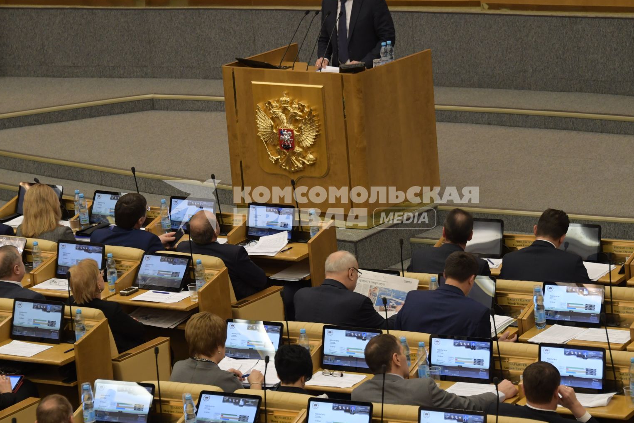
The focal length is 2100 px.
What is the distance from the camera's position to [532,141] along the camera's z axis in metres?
17.3

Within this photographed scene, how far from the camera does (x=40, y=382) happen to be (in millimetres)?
10613

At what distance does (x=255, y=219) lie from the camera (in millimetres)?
13383

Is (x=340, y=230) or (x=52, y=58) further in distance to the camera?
(x=52, y=58)

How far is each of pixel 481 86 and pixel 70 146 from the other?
12.8ft

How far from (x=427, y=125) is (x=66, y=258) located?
10.6 feet

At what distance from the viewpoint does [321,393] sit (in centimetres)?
926

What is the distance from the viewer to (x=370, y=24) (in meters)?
14.2

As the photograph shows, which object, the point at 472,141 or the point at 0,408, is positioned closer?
the point at 0,408

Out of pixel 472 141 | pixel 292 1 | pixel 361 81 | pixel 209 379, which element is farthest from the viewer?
pixel 292 1

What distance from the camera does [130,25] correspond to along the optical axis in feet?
72.7

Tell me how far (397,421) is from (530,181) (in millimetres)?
7640

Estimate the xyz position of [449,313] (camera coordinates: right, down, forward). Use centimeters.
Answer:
(61, 47, 965)

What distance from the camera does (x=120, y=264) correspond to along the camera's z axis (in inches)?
482

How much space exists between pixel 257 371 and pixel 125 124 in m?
11.0

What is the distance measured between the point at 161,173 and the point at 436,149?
9.76ft

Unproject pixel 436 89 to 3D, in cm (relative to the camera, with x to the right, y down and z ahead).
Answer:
(113, -115, 1987)

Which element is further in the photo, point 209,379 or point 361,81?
point 361,81

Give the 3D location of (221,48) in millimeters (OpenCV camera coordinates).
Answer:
(-980, -1669, 21544)

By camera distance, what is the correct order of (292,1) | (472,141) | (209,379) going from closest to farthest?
1. (209,379)
2. (472,141)
3. (292,1)

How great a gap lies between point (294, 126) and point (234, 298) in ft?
6.40

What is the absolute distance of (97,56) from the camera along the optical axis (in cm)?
2255

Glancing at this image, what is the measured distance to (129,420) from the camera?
28.9 feet
